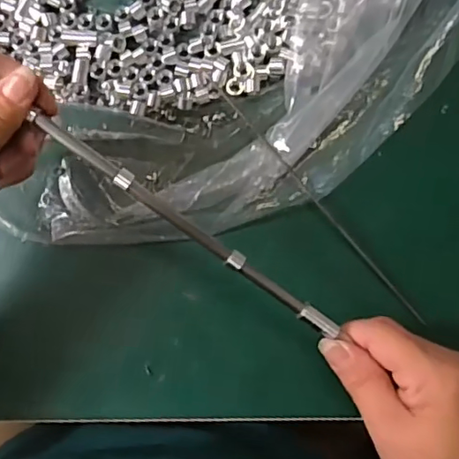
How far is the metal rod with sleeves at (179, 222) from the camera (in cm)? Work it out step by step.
Opposite edges: (30, 110), (338, 334)
Actual size ≈ 21.4 cm
Size in the image = √((338 - 30)² + (334 - 110)²) = 381 px
Focal length ≈ 550 px
Distance = focal length · actual size / size in the image = 550 · 21.4 / 381 = 30.9 cm
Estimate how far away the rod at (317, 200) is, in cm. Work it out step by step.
Opposite edges: (214, 86), (422, 324)
Actual size ≈ 21.3 cm
Size in the image = √((422 - 214)² + (324 - 86)²) = 316 px
Distance = focal length · actual size / size in the image = 550 · 21.3 / 316 = 37.1 cm
